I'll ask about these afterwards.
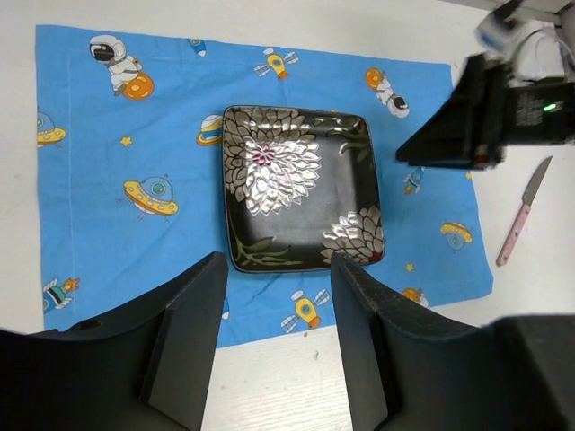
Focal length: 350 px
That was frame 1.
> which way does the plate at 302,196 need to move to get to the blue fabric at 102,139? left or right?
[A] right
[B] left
B
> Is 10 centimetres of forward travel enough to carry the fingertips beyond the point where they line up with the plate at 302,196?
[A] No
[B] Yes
A
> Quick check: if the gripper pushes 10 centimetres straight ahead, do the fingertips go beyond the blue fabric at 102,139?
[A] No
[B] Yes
A
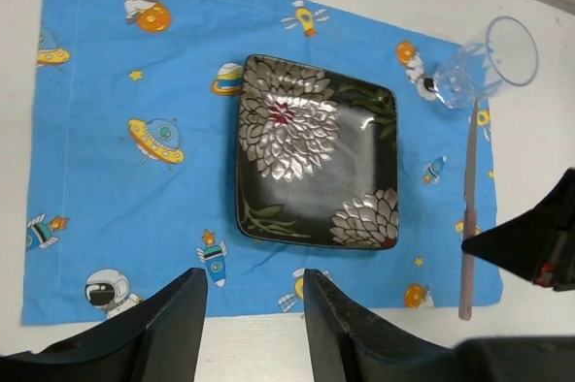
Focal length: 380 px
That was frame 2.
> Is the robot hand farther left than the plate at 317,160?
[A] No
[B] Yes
B
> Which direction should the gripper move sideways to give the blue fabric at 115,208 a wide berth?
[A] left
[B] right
B
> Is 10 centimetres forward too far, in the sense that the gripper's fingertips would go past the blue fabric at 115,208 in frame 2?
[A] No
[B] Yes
A
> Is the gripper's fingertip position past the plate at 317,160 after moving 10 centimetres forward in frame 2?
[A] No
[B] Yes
A
